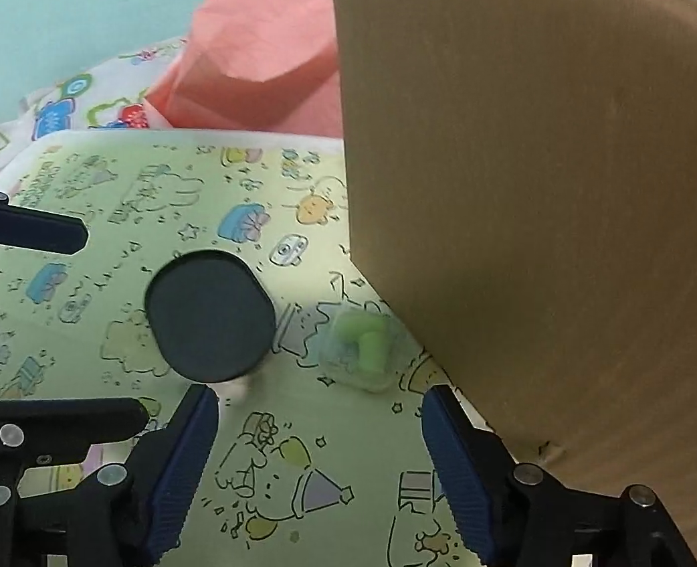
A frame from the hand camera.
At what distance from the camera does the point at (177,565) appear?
Around 4.7 inches.
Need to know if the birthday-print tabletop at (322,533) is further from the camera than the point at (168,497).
Yep.
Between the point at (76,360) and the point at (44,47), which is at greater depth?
The point at (44,47).
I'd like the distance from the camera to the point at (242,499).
Around 5.9 inches.
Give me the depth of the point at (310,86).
Around 12.2 inches.
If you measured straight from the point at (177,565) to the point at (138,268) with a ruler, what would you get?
Around 6.6 inches.
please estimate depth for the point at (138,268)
Around 8.8 inches.
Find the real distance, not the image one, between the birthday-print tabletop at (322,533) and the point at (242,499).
Around 1.4 inches.
